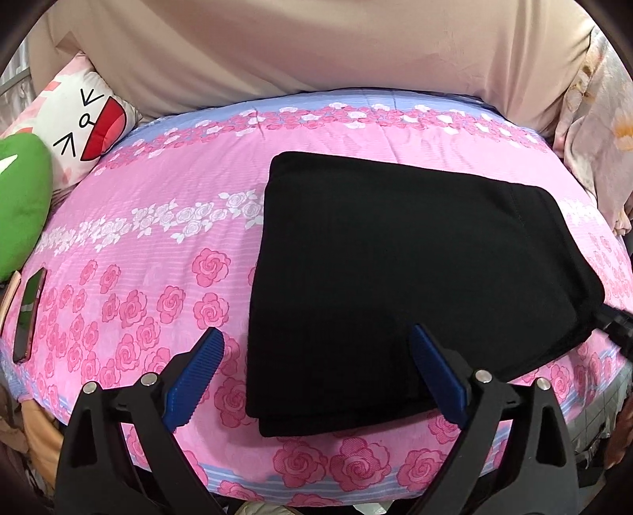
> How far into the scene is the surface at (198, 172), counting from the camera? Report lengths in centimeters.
approximately 30.9 cm
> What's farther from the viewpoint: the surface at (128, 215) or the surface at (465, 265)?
the surface at (128, 215)
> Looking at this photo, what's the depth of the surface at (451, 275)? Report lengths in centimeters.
approximately 15.6 cm
